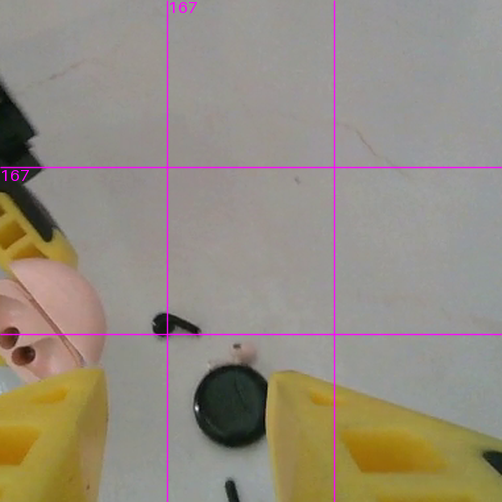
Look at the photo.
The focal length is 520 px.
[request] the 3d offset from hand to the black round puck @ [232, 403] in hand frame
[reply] Right by 1.1 inches, then down by 6.7 inches, then forward by 6.1 inches.
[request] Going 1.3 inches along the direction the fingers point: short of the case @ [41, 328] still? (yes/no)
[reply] Yes.
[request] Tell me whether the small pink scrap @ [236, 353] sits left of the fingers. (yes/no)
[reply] No.
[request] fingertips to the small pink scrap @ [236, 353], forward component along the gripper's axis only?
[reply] 7.5 inches.
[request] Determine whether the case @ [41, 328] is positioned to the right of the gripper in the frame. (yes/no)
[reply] No.
